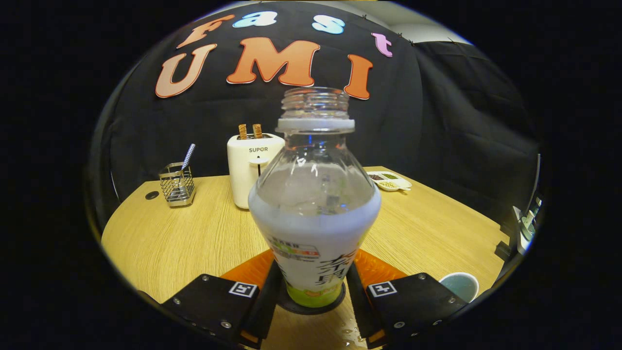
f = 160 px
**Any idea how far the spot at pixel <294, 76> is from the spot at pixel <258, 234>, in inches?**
22.9

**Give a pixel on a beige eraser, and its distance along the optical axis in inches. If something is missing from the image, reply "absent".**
absent

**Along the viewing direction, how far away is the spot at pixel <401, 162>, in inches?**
34.0

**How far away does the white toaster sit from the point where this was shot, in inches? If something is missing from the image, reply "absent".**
9.8

